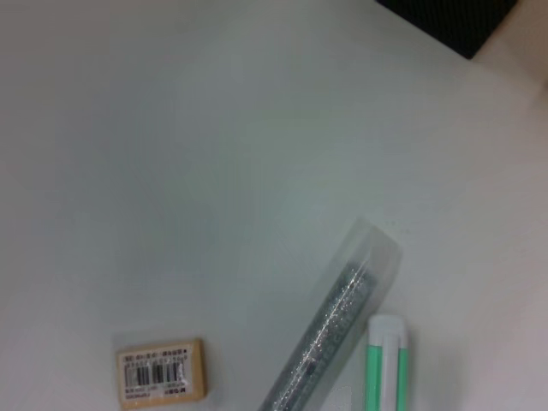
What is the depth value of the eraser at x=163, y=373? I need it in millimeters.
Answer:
Its depth is about 200 mm.
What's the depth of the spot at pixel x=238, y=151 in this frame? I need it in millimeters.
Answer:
It's 228 mm away.
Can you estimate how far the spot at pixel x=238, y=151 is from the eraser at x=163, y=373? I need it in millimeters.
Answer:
Straight line: 96 mm.
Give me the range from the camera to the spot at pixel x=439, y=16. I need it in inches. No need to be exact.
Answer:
It's 9 in away.
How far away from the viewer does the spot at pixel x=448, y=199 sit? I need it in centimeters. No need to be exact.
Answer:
22 cm or so.
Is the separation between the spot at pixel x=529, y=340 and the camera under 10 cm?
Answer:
nope
